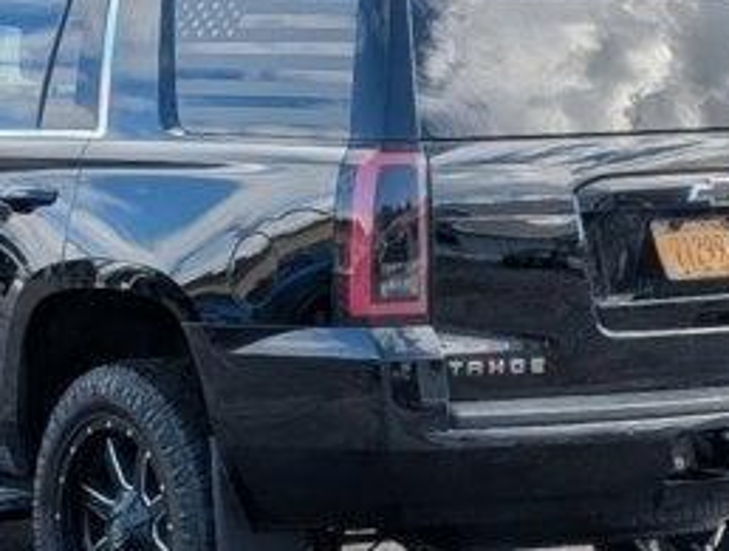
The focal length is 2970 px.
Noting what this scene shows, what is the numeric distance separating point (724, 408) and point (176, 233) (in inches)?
51.5

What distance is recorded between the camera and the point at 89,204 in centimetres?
709

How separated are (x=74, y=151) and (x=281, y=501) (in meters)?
1.13

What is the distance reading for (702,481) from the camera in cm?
670

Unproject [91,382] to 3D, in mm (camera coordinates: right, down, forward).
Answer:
(-654, 258, 7099)

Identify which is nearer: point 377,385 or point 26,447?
point 377,385

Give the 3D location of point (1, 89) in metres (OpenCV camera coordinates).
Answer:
(-0.94, -0.48, 7.62)

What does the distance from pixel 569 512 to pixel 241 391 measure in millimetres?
775

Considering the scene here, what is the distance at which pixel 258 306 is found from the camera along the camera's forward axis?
6.57 metres

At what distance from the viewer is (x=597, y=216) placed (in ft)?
21.7

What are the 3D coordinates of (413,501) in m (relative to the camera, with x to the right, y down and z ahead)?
(0.11, 0.49, 6.47)

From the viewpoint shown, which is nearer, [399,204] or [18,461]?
[399,204]

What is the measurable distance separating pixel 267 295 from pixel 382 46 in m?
0.61

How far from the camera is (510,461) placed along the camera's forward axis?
21.1 feet

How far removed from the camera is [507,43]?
671 cm

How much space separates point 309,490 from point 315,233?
1.87 ft

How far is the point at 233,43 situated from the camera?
6995mm

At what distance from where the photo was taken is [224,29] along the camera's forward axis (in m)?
7.03

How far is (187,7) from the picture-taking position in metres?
7.12

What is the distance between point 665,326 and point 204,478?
3.64 ft
